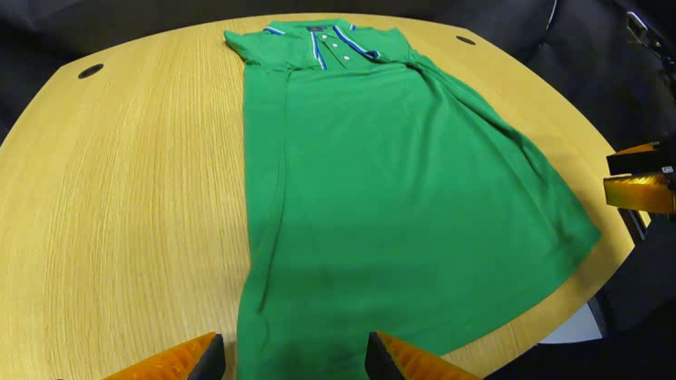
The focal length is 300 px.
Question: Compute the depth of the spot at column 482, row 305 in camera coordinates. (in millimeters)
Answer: About 170 millimeters from the camera.

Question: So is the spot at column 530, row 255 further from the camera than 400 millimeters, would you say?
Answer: no

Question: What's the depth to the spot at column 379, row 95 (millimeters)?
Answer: It's roughly 312 millimeters from the lens.

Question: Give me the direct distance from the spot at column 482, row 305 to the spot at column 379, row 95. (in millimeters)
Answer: Estimated: 256 millimeters.

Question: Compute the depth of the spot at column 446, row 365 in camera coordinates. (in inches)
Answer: I'd estimate 3.8 inches.

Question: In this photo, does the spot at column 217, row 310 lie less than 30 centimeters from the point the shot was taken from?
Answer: yes

